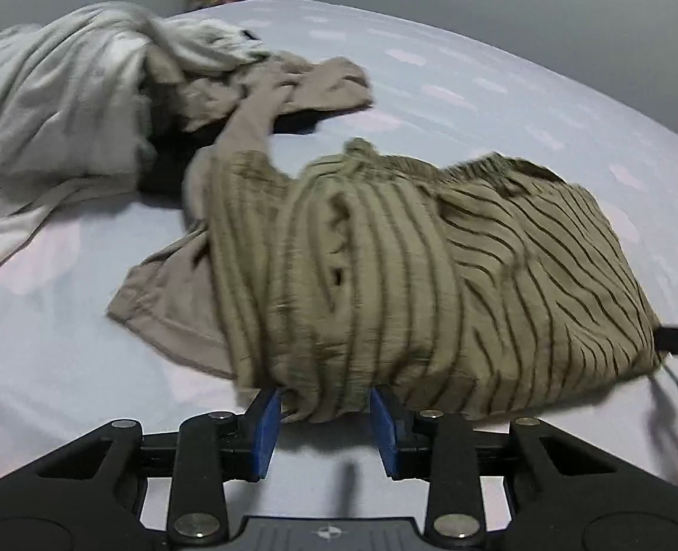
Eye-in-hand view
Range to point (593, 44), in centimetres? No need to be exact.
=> 132 centimetres
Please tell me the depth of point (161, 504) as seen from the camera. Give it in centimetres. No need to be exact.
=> 15 centimetres
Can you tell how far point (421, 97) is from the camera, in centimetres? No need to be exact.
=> 53 centimetres
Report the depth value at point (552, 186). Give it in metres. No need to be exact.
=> 0.35 metres
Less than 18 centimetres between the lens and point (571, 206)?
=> no
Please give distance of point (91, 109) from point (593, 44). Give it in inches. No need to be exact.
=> 70 inches
